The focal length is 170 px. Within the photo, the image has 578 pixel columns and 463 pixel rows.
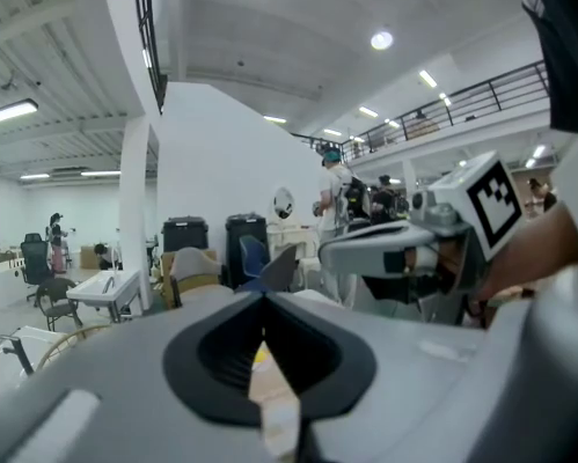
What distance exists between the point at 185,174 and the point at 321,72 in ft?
19.988

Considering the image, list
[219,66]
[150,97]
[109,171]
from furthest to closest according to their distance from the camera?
[219,66] → [109,171] → [150,97]

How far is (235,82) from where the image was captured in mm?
4851

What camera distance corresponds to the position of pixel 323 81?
5.253m

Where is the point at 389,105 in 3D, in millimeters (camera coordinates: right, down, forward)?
(4816, -5477, 6329)

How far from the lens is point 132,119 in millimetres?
1291

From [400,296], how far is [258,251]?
76.93 inches

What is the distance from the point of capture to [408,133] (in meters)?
4.368

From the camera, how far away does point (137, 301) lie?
1.506 metres

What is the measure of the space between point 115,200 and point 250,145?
415.2 centimetres

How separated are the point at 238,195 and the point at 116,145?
9.040ft

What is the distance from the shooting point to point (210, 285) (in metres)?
1.464

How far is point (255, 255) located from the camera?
6.548 ft

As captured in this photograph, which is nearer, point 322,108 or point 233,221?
point 233,221

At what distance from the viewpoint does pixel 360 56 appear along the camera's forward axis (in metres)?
4.094

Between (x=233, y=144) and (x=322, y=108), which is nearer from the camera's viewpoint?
(x=233, y=144)

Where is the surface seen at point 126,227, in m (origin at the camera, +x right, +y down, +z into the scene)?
(-1.735, 0.011, 1.418)

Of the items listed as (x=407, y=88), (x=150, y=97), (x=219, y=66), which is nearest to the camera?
(x=150, y=97)

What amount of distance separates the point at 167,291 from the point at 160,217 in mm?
1263

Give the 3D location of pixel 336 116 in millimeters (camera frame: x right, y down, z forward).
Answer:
(2189, -4852, 6517)

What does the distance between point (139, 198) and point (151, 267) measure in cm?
180.5

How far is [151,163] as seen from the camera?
3.243m
